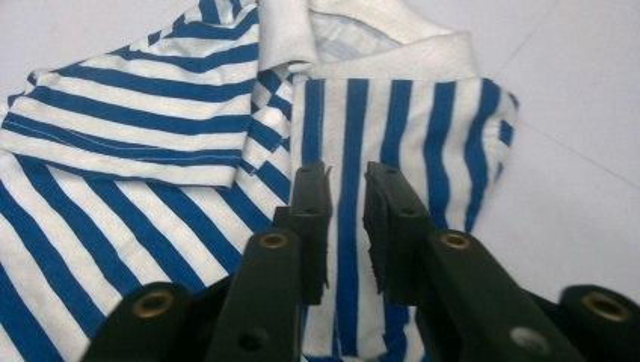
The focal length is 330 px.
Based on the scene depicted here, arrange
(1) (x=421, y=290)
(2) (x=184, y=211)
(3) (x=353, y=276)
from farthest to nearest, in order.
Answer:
(2) (x=184, y=211) → (3) (x=353, y=276) → (1) (x=421, y=290)

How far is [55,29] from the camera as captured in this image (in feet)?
0.654

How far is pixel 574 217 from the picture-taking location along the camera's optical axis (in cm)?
13.7

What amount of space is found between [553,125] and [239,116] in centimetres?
14.8

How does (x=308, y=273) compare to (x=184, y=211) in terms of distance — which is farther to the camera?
(x=184, y=211)

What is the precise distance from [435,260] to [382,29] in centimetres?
13.5

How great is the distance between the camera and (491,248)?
13.3cm

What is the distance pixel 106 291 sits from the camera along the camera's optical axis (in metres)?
0.134

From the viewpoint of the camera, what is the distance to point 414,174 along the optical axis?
0.131 meters

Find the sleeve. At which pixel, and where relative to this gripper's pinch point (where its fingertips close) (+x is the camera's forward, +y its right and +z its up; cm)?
[423,127], offset (2.4, 3.4, 2.9)

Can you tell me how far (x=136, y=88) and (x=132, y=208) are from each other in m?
0.063

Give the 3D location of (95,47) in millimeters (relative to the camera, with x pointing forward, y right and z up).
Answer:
(192, -132, 79)

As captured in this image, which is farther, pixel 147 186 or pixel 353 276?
pixel 147 186

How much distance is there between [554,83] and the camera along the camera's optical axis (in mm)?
164

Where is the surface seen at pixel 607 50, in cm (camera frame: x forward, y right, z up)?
(16.9, 14.9, 6.8)

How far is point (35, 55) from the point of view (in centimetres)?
19.2

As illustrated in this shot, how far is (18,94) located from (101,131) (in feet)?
0.201

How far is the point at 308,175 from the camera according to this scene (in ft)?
0.320
